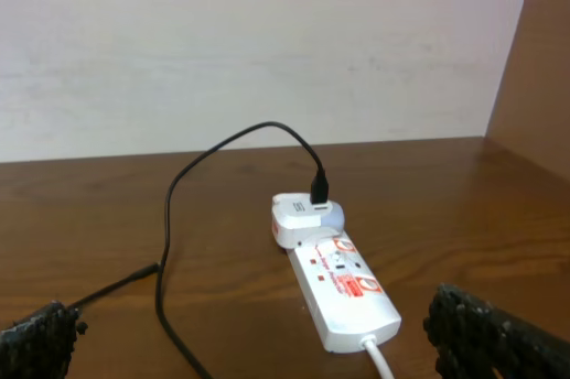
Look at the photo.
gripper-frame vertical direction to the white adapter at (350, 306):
down
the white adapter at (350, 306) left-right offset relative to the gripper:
right: 3 inches
